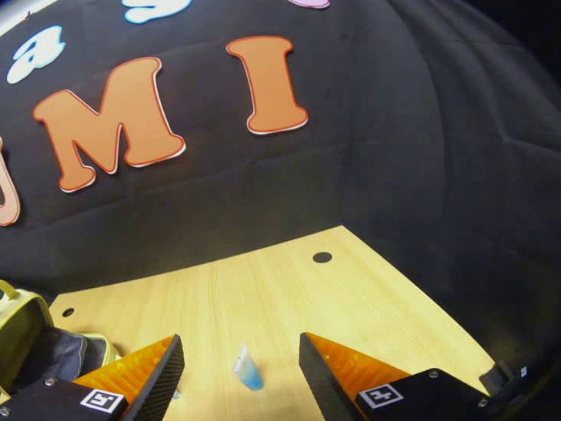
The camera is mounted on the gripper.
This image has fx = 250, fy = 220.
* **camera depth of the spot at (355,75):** 58 cm.
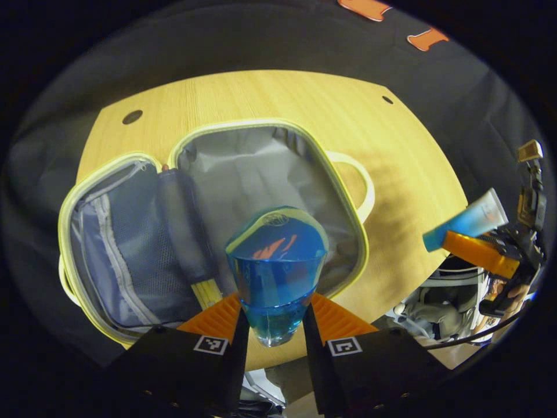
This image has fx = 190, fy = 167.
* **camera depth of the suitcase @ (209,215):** 27 cm.
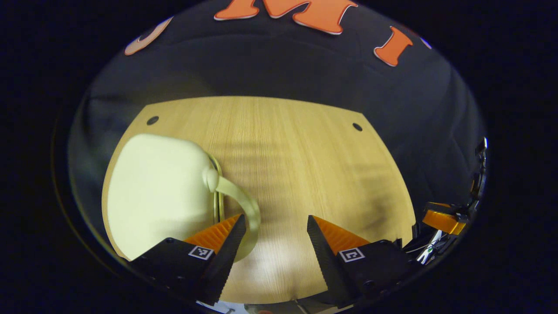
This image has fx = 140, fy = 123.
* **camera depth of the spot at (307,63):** 31 cm.
